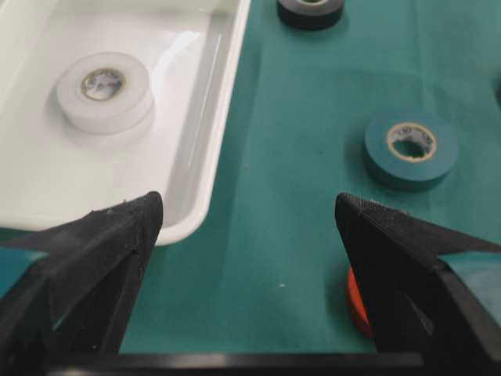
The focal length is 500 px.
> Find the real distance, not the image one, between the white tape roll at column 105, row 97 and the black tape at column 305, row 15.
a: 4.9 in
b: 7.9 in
b: 7.9 in
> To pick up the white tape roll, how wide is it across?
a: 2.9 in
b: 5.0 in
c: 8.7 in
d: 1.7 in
a: 2.9 in
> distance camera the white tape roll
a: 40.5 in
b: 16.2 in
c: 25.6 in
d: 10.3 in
b: 16.2 in
